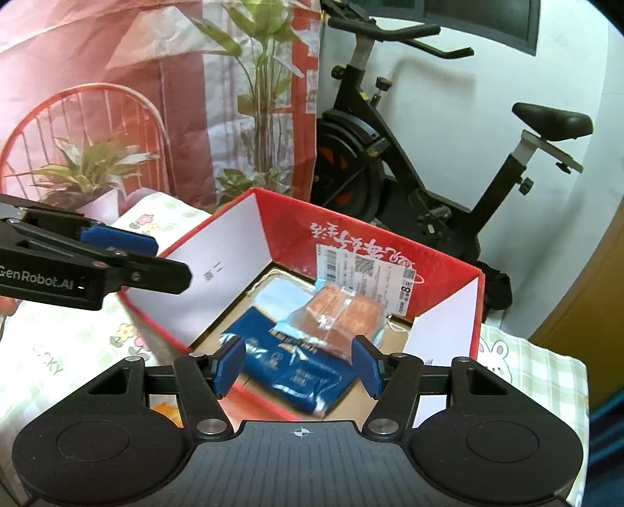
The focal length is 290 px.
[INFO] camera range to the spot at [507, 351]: 14 in.
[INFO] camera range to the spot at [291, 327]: 12 in.
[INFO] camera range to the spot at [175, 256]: 12 in.
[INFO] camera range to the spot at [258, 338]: 12 in.
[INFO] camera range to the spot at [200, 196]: 29 in.
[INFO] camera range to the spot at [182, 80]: 20 in.
